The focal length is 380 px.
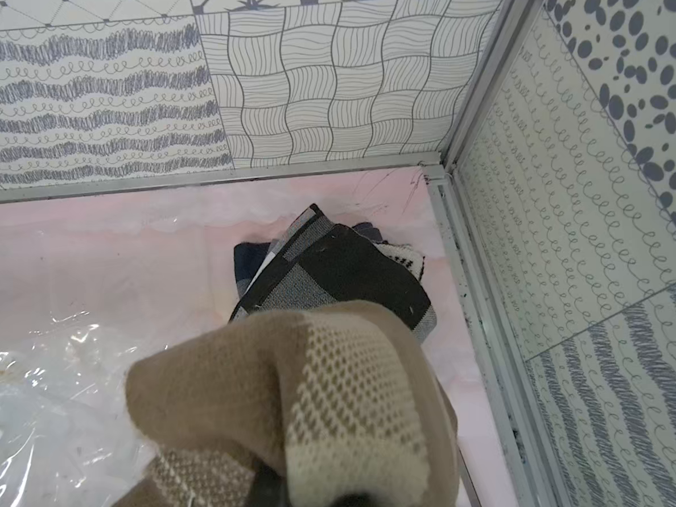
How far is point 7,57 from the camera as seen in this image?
16.58 inches

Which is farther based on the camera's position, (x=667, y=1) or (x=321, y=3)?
(x=321, y=3)

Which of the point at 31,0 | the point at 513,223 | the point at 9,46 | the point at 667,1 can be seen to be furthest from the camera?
the point at 513,223

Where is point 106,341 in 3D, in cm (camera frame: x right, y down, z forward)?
(-32.5, 11.4, 51.2)

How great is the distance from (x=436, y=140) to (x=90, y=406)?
64.8cm

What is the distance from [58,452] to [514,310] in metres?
0.634

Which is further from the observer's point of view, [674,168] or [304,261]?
[304,261]

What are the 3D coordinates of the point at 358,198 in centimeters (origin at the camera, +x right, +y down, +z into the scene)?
(3.1, -8.7, 64.2)

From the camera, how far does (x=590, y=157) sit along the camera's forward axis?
0.419m

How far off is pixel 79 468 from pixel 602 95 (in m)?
0.692

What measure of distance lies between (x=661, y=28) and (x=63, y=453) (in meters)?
0.733

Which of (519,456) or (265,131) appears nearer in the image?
(519,456)

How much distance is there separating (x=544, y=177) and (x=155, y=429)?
0.514 metres

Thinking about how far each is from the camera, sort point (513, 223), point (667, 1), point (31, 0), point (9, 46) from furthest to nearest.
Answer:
1. point (513, 223)
2. point (9, 46)
3. point (31, 0)
4. point (667, 1)

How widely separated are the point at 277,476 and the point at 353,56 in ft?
1.707

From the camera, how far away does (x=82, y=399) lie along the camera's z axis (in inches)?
18.87

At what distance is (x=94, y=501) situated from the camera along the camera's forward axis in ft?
1.434

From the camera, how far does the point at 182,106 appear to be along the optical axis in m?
0.528

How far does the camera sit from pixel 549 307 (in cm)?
51.4

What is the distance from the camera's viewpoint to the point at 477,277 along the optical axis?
2.003 ft

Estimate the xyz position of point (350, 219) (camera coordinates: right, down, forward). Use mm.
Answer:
(18, -53, 623)

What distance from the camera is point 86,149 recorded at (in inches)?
22.35

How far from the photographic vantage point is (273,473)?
0.252 ft
